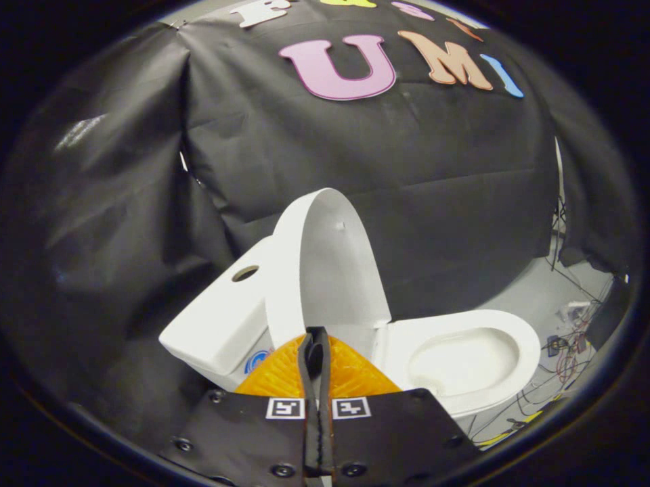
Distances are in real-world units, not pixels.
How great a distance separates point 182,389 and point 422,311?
2.776 ft

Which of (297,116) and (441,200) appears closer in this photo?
(297,116)

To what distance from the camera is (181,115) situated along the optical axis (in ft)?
1.365

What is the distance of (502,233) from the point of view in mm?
632

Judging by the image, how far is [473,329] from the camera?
0.375 m

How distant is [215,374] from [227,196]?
1.684 feet

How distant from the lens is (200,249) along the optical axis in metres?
0.438

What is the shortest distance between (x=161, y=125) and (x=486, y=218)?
100.0 cm

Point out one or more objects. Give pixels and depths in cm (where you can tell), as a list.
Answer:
- seat (465,356): 37.4 cm
- toilet lid (327,270)
- cistern (218,321): 20.3 cm

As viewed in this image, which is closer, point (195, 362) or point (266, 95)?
point (195, 362)

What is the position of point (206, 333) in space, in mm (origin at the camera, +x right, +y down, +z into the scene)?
(-121, 104, 185)

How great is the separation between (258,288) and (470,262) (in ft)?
2.456

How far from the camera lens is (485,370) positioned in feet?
1.024

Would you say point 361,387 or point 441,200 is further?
point 441,200

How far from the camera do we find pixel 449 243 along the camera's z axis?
650 mm

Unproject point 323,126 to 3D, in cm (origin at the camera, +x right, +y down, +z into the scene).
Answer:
(-0.3, -35.3, 50.6)

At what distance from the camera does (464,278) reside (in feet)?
2.349

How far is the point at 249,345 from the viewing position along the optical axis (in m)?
0.192
